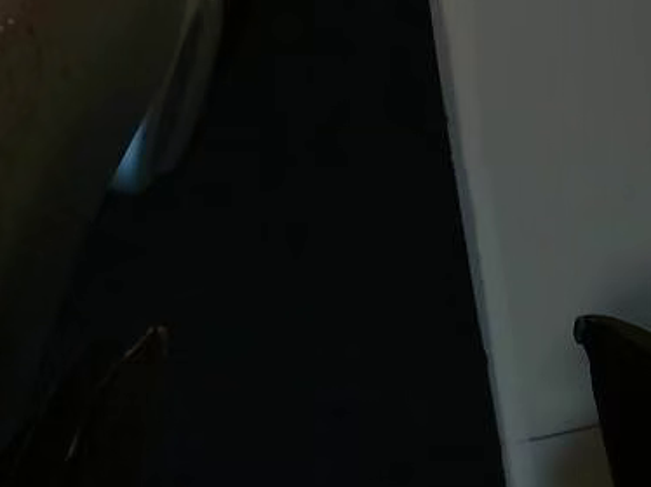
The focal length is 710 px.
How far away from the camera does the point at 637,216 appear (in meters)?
0.687

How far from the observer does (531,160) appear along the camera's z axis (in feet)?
2.133

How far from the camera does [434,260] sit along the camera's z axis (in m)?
0.679

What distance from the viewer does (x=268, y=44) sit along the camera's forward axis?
1.915ft

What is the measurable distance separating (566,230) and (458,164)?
132 millimetres

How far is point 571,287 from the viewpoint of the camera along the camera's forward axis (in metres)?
0.704

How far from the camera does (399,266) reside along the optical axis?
678 mm

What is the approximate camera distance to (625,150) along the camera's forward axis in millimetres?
659

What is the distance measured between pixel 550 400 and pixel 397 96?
0.374 metres

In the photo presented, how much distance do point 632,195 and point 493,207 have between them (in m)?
0.139

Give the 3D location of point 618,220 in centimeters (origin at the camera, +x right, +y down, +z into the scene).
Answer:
(28.6, -2.3, 68.4)

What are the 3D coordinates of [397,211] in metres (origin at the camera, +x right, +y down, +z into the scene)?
(0.067, -0.030, 0.655)

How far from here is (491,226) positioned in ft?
2.197

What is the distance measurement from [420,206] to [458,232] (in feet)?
0.156

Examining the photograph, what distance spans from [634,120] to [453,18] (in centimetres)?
20.1

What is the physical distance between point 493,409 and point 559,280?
6.30 inches

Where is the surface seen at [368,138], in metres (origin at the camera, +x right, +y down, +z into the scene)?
(0.038, -0.094, 0.625)

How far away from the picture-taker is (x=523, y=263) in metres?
0.688
